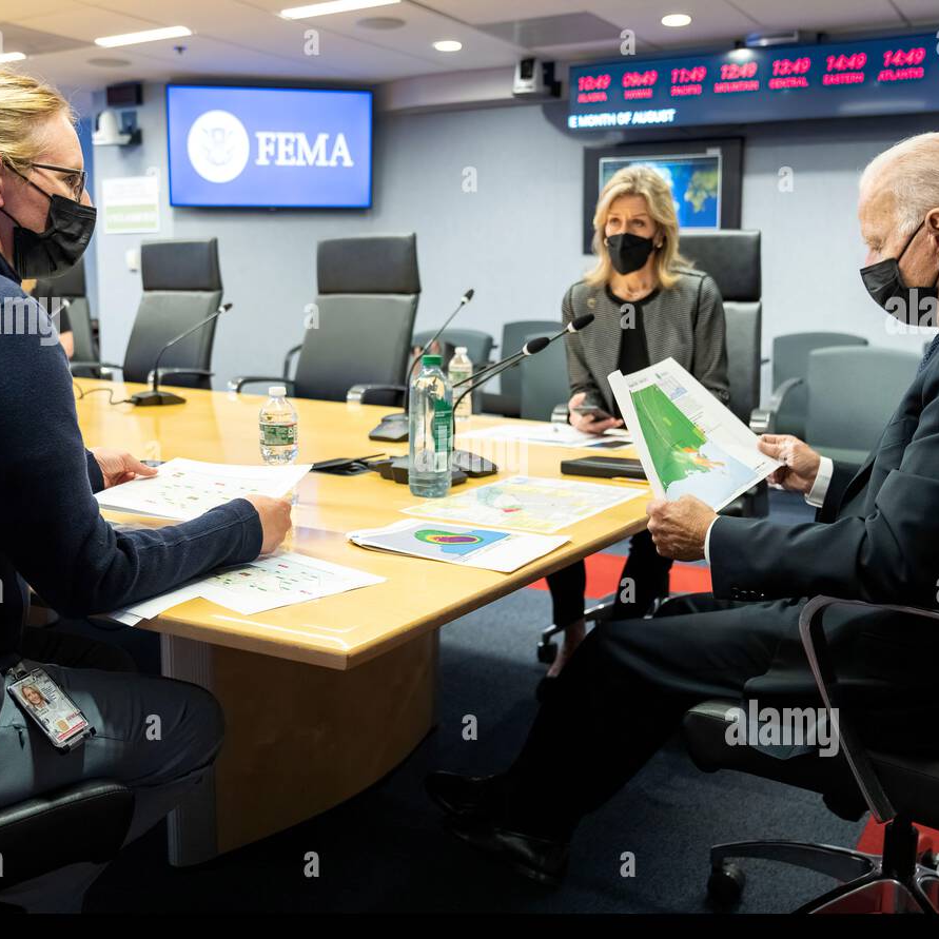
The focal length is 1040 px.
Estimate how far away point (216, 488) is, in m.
1.792
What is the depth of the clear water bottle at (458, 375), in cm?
276.4
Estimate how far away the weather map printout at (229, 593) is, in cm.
132.7
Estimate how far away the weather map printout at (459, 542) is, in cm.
152.9
